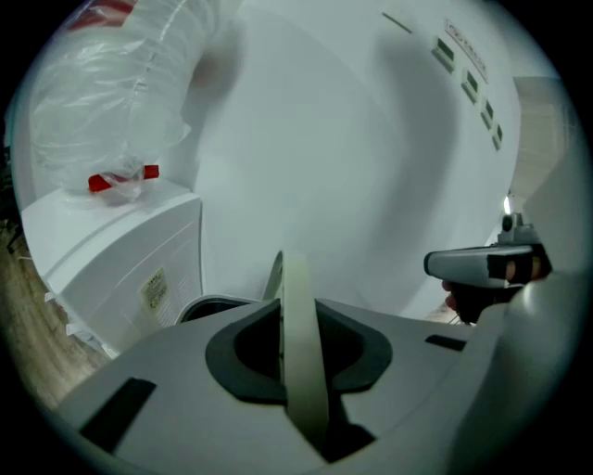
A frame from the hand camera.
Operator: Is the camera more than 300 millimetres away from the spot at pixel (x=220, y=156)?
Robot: no
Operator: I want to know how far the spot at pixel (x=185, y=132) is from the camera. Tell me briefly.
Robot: Somewhere near 177 millimetres.
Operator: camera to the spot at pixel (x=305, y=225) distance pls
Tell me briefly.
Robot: 277 millimetres from the camera.
